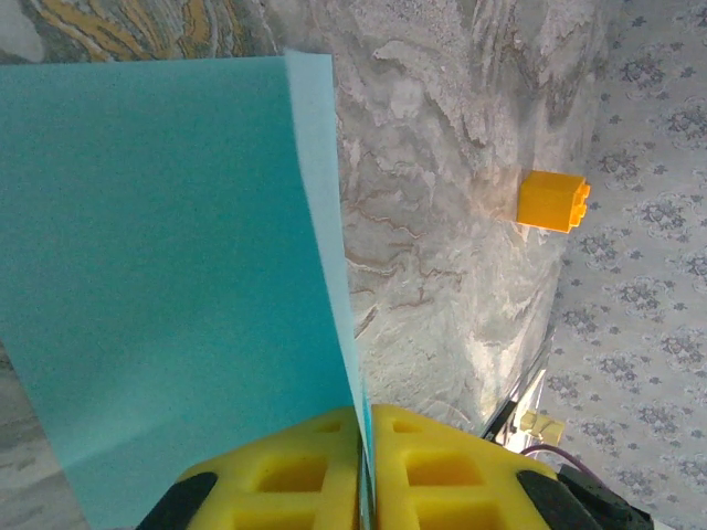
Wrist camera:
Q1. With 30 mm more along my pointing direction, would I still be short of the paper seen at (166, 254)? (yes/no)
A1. no

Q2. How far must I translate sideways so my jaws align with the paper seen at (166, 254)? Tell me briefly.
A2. Something like 45 mm to the left.

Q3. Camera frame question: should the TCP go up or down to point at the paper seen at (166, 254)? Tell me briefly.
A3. Up, in the image.

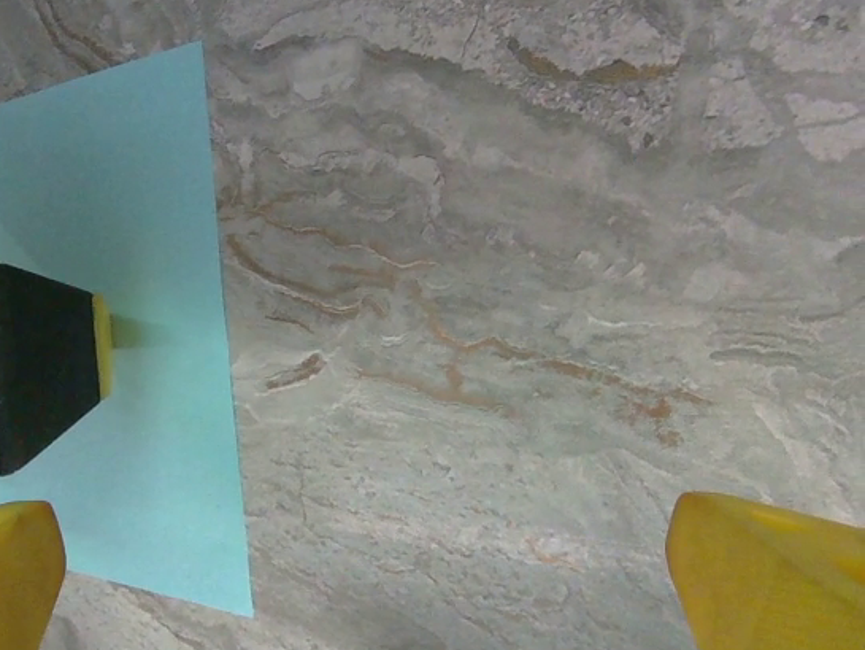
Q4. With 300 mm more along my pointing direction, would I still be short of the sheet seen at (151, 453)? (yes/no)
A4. no

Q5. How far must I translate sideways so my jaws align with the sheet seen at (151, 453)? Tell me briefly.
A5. Something like 78 mm to the left.

